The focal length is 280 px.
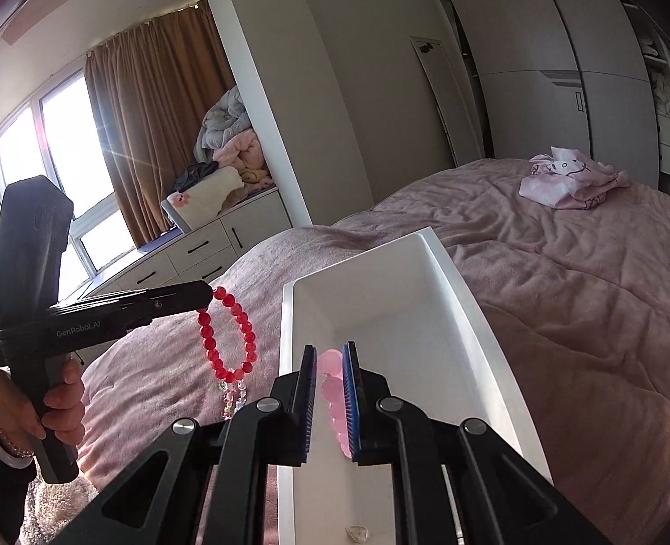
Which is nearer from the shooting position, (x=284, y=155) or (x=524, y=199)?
(x=524, y=199)

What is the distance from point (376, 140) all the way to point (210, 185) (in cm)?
96.2

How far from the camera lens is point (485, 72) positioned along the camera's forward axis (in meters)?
1.510

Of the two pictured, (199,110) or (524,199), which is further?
(199,110)

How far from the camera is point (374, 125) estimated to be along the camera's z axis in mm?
1426

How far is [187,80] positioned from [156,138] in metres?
0.497

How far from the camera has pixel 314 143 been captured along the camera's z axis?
3.915ft

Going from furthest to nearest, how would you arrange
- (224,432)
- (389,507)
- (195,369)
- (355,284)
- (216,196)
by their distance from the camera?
(216,196) → (195,369) → (355,284) → (389,507) → (224,432)

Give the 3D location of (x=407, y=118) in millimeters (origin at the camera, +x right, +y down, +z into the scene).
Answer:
(467, -991, 1515)

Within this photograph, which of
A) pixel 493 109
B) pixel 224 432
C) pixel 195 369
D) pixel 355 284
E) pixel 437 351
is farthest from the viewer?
pixel 493 109

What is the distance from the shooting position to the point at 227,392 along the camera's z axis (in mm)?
355

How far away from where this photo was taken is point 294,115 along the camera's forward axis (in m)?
1.100

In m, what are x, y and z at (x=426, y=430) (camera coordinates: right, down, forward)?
(0.026, 0.044, 0.065)

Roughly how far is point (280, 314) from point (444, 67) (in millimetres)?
2172

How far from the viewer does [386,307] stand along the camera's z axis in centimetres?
35.4

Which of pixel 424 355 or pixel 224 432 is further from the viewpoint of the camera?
pixel 424 355

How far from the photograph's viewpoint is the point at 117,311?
10.4 centimetres

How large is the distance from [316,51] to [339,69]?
237mm

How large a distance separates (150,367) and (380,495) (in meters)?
0.465

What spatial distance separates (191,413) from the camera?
0.331m

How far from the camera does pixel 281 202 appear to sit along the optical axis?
153.1cm

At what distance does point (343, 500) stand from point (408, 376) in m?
0.154

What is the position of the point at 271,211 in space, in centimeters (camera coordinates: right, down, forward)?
(-36.1, -34.9, 151.7)
